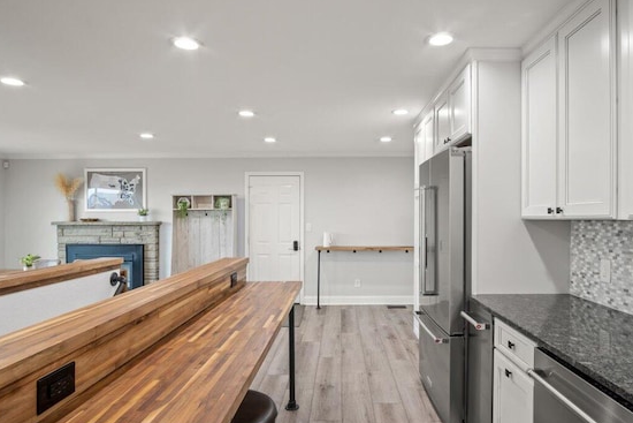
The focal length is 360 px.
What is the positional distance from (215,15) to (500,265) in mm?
2088

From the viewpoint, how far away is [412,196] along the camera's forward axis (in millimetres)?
5508

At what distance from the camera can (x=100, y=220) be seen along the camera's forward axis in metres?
5.80

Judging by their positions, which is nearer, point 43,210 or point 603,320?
point 603,320

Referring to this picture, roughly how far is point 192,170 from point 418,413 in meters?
4.75

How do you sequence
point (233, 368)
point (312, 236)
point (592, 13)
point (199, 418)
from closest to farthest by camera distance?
1. point (199, 418)
2. point (233, 368)
3. point (592, 13)
4. point (312, 236)

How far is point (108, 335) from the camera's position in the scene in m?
1.15

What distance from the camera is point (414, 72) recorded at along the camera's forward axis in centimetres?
251

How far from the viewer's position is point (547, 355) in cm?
133

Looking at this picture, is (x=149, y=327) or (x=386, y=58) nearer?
(x=149, y=327)

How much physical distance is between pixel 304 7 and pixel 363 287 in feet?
14.6

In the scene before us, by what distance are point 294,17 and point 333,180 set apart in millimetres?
3821

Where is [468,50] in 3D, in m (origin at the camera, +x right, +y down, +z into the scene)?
(0.93, -0.98, 2.16)

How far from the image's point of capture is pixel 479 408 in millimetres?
1999

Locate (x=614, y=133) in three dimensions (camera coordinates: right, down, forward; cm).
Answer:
(121, -32, 141)

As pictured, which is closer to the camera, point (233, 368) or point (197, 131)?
point (233, 368)

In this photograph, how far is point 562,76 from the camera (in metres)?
1.75

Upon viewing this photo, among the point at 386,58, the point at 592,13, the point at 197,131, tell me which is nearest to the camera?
the point at 592,13

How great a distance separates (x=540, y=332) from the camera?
4.69ft

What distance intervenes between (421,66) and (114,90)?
2.38 m

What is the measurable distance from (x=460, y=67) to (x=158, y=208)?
195 inches

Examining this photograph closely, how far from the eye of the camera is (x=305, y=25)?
1.94 meters

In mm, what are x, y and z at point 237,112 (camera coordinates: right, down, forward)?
(-754, -953, 3550)
